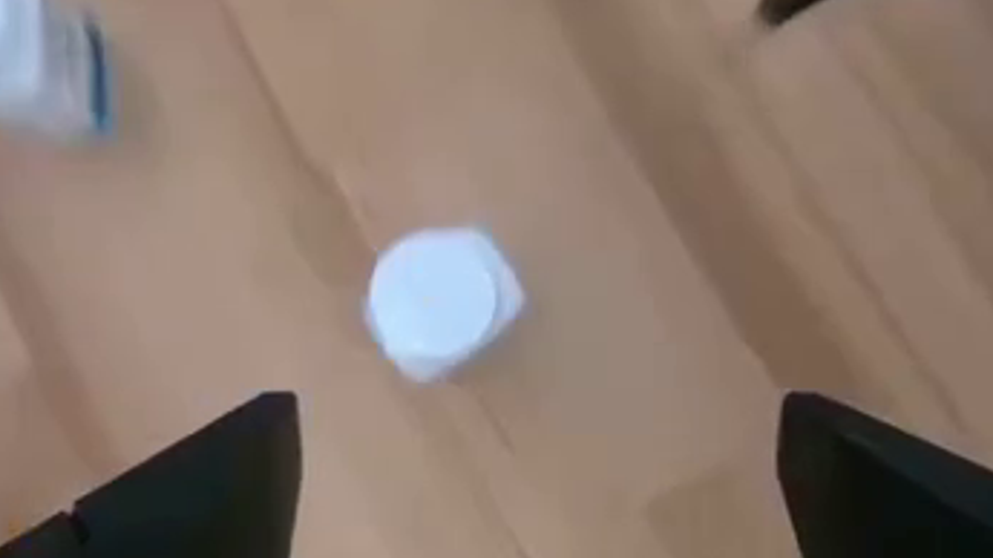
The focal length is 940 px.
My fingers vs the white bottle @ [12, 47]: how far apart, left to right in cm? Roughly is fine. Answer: Left by 16 centimeters
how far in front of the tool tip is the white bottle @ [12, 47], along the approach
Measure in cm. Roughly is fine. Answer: 23 centimeters
